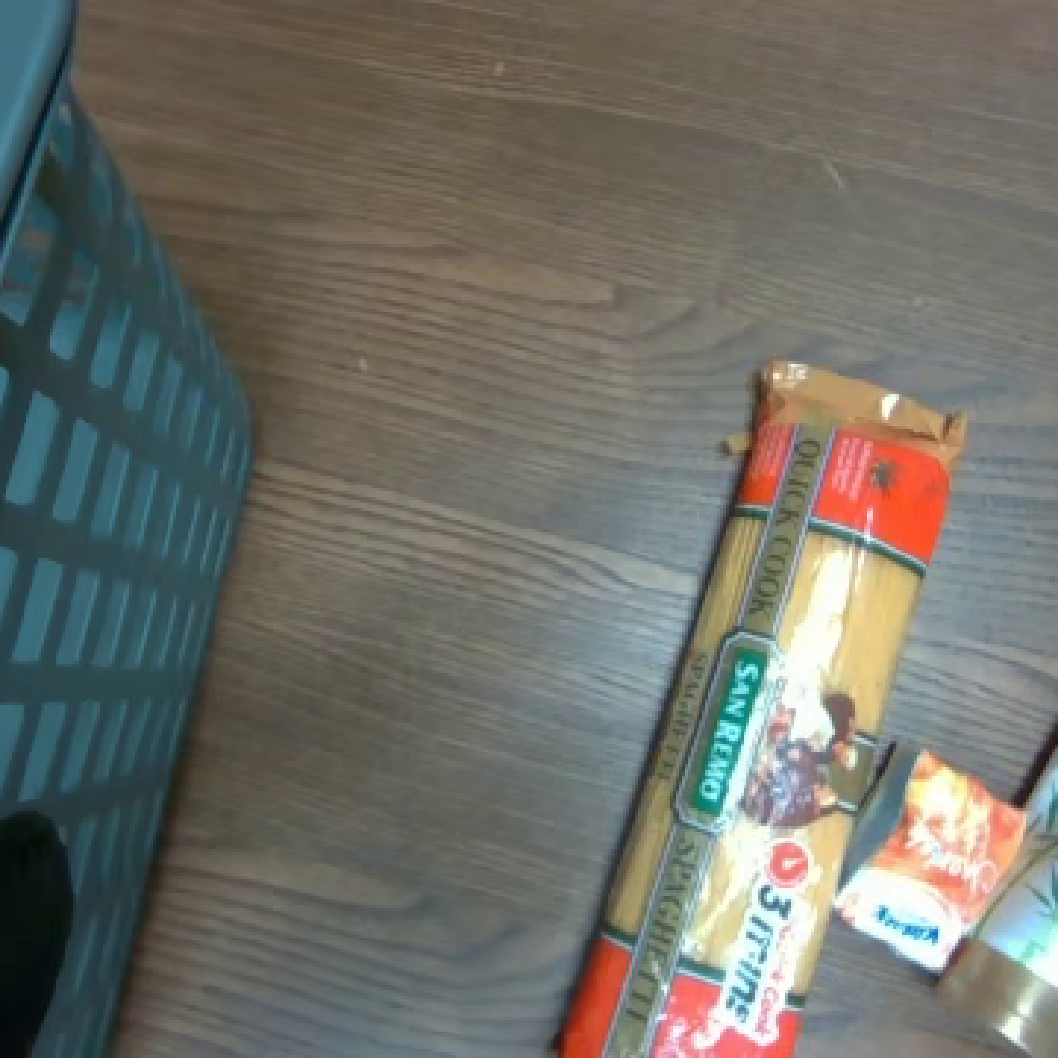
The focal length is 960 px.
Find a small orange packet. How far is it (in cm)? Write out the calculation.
Position in the image: (938, 836)
Edges: (879, 938), (971, 777)
Apparent size = sqrt((971 - 879)^2 + (938 - 777)^2) = 185 px
True size: about 7.3 cm
Depth = focal length * true size / apparent size = 960 * 7.3 / 185 = 37.9 cm
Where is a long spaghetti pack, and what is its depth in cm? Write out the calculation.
Position in the image: (768, 753)
Edges: (670, 705), (875, 768)
Apparent size = sqrt((875 - 670)^2 + (768 - 705)^2) = 214 px
True size: about 8.5 cm
Depth = focal length * true size / apparent size = 960 * 8.5 / 214 = 38.1 cm
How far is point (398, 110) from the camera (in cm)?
46.1
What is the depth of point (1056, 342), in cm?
44.1
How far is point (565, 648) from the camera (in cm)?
41.6
